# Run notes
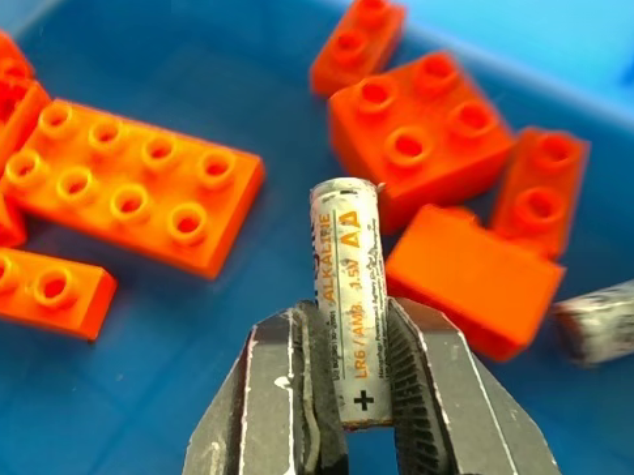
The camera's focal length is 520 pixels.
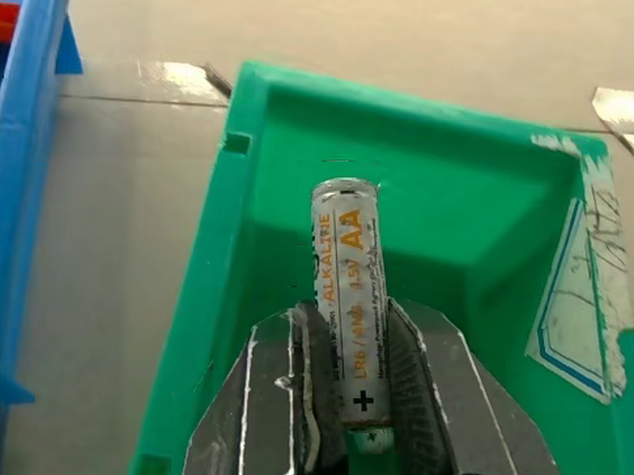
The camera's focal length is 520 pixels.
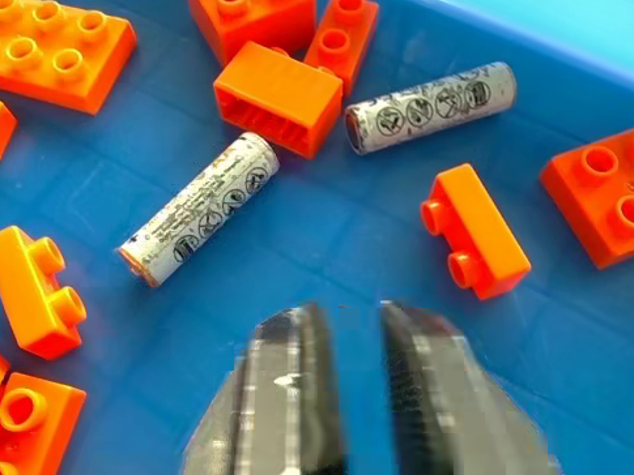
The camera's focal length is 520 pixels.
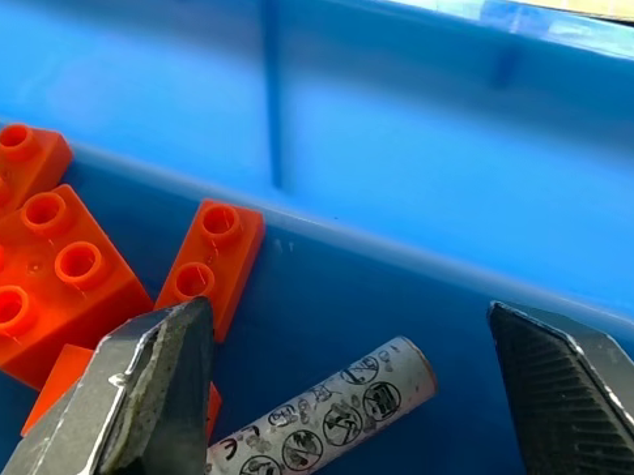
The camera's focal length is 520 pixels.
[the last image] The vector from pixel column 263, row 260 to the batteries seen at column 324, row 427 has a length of 4.6 cm.
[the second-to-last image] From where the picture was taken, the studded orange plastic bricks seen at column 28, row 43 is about 15.2 cm away.
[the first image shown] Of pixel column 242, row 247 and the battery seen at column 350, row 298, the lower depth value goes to the battery seen at column 350, row 298.
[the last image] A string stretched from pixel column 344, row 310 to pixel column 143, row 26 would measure 7.5 cm.
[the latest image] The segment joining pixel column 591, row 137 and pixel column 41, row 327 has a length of 10.7 cm.
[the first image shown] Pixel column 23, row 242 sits 12.7 cm from the camera.
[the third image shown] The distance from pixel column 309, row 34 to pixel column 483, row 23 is 5.6 cm.
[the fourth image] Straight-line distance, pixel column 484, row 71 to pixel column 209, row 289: 6.7 cm.
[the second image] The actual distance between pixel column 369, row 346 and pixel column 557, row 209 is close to 11.0 cm.
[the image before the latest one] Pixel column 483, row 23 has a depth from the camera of 17.1 cm.
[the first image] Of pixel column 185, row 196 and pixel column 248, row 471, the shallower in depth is pixel column 248, row 471.
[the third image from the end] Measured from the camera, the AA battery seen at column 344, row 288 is 9.4 cm away.
